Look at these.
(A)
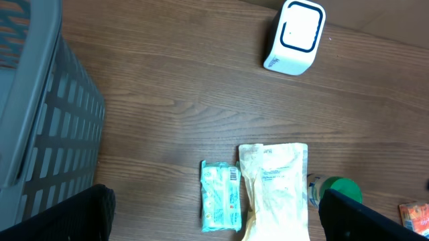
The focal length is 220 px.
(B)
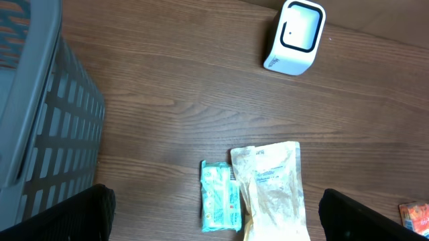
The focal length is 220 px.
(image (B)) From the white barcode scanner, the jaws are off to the left as seen in the photo.
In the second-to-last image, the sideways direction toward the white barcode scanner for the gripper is right.
